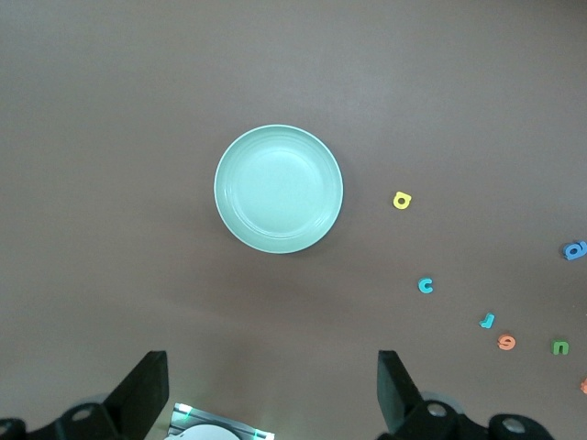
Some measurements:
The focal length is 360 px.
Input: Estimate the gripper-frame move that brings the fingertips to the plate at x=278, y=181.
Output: left 1.8 cm, up 9.5 cm and forward 40.4 cm
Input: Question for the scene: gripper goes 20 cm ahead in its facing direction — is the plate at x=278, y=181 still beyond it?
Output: yep
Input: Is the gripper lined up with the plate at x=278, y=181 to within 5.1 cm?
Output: nope
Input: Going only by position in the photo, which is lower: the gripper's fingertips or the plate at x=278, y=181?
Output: the gripper's fingertips
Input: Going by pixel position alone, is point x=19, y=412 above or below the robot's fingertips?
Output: below
